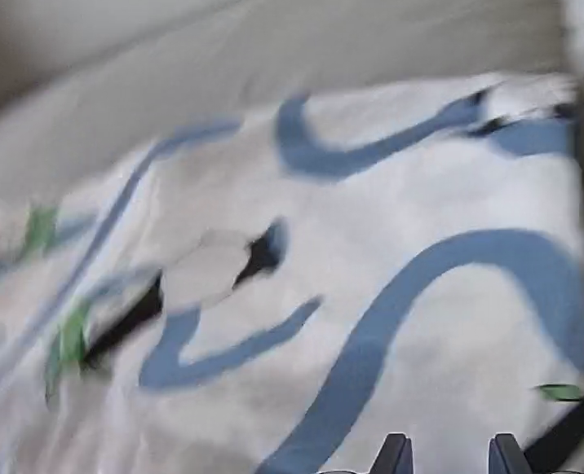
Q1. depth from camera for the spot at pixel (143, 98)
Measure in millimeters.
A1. 556 mm, roughly.

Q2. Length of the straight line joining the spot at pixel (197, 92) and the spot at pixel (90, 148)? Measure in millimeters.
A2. About 113 mm apart.

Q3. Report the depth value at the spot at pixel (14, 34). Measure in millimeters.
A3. 766 mm from the camera.

